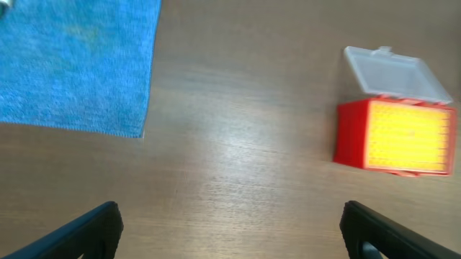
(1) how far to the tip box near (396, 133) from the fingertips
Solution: 279 millimetres
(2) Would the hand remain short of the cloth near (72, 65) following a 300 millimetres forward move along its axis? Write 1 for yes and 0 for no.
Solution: 0
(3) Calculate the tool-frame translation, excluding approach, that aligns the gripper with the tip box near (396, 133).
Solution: right 195 millimetres, down 54 millimetres
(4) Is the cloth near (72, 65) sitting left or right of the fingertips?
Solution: left
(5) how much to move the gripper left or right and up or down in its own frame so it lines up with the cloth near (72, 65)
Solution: left 190 millimetres, up 22 millimetres
